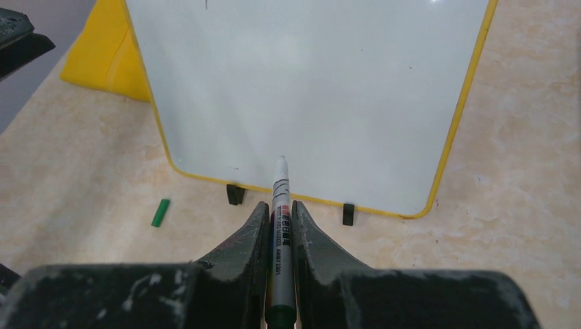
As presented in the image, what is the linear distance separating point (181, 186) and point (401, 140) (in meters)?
0.32

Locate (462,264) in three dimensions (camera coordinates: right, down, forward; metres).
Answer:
(0.202, 0.116, 0.346)

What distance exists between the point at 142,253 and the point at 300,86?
0.32 metres

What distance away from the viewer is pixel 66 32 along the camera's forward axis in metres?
0.64

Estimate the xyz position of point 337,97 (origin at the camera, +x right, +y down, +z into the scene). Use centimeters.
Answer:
(4.6, -6.8, 29.4)

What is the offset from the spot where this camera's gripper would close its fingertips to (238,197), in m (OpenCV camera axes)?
(-0.067, 0.021, 0.257)

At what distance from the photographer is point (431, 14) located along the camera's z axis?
0.23m

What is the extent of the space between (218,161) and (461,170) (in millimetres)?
321

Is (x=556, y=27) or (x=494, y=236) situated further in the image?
(x=556, y=27)

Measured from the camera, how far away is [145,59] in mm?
341

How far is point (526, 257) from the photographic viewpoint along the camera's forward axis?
33.8 cm

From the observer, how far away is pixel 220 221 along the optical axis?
1.364 feet

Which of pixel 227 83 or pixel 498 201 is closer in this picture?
pixel 227 83

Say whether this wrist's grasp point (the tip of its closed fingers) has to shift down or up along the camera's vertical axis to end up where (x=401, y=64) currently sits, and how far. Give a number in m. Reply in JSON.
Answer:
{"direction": "up", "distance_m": 0.110}

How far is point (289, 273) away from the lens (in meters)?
0.10

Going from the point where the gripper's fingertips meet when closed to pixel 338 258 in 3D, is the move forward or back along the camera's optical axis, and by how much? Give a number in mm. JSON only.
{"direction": "back", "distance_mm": 69}

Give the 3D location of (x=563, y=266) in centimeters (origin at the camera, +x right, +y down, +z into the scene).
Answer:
(30.7, 11.3, 32.9)

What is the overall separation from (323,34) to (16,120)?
2.065 feet

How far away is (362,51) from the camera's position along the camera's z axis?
10.37 inches

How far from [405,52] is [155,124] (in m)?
0.41

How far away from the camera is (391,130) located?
0.29 m

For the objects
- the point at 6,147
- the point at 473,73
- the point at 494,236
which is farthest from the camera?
the point at 6,147

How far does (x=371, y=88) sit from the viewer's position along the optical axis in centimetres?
27.8

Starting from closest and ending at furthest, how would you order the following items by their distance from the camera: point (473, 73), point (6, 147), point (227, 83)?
point (473, 73) → point (227, 83) → point (6, 147)

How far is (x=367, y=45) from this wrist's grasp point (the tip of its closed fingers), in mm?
182

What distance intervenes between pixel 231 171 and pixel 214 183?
0.197 feet

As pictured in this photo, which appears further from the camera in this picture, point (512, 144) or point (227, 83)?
point (512, 144)
